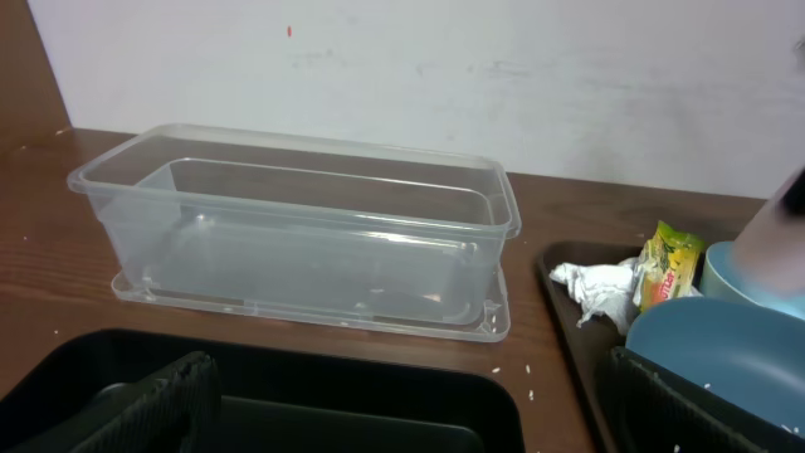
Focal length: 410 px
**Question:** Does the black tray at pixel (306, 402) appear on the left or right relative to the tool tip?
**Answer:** Left.

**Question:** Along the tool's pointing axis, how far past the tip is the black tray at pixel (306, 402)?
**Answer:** 0.114 metres.

